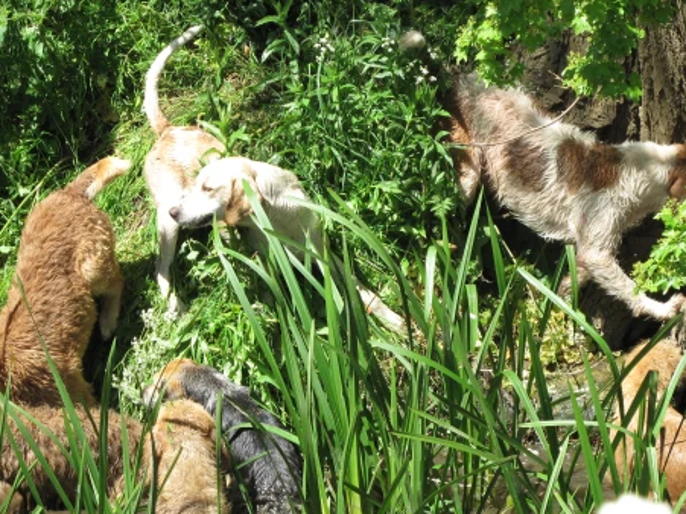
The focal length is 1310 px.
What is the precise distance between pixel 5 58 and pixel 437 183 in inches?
120

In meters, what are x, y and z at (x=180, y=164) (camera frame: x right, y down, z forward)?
(-0.90, -0.51, 7.40)

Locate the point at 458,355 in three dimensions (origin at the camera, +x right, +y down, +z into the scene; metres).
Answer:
(0.41, 0.35, 4.64)

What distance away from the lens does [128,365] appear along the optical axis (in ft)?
24.0

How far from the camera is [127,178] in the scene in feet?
27.4

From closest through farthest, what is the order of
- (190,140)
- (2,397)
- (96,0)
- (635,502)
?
(635,502)
(2,397)
(190,140)
(96,0)

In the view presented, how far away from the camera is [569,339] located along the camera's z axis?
7.41 metres

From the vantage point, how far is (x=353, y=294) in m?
4.80

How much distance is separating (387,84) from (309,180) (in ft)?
2.46

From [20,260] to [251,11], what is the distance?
255 cm

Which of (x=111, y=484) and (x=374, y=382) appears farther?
(x=111, y=484)

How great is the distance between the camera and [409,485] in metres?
4.59

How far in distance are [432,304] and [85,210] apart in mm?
2968

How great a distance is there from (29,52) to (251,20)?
143 centimetres

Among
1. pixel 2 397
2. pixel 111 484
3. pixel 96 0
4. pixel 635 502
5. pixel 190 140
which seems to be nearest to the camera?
pixel 635 502

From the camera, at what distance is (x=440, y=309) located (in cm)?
492

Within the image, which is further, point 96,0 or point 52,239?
point 96,0

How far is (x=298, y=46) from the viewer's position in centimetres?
806

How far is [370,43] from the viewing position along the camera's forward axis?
7756mm

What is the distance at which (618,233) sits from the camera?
287 inches

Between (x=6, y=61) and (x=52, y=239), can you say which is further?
(x=6, y=61)

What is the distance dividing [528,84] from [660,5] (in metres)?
2.77

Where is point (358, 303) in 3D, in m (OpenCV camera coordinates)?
(0.06, 0.17, 4.86)
